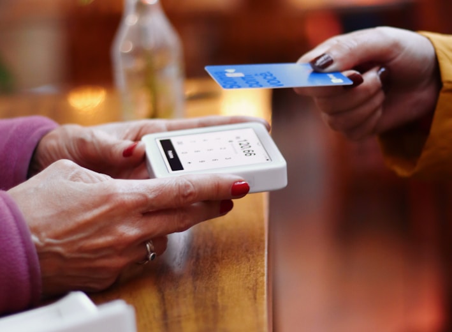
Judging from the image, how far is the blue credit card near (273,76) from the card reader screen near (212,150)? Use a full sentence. The actual distance between the blue credit card near (273,76) and the card reader screen near (212,150) is close to 6.3cm.
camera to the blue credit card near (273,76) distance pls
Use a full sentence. The depth at the blue credit card near (273,76) is 54.3cm.
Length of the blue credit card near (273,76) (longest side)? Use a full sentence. Lengthwise, the blue credit card near (273,76) comes in at around 8.6cm.
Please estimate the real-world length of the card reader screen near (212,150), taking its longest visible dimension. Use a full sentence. The span of the card reader screen near (212,150) along its longest direction is 5.7cm.
